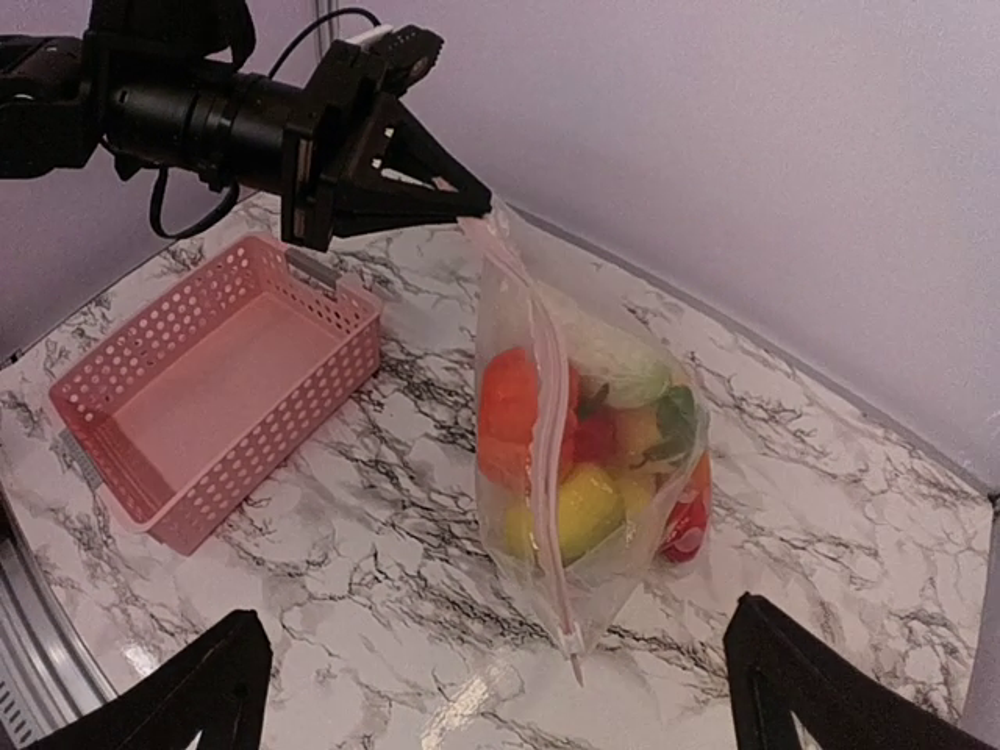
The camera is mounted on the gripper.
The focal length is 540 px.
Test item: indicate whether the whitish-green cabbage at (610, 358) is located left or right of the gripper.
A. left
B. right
B
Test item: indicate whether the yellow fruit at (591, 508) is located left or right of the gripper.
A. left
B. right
B
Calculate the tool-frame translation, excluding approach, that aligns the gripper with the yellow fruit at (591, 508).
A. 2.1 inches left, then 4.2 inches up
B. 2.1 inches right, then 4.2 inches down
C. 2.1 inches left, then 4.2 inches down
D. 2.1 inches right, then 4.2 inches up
B
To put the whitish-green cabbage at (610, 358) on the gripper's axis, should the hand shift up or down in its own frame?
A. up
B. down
B
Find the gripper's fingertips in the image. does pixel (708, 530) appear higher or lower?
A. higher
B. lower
A
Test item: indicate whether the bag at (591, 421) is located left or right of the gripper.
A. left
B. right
B
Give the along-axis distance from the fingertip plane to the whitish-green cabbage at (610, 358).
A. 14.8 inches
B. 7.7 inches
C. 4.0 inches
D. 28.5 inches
B
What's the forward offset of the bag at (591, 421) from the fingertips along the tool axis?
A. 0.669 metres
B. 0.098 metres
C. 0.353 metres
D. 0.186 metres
D
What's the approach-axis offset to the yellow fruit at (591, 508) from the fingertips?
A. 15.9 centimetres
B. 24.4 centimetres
A
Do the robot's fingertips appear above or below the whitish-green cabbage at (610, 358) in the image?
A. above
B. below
B
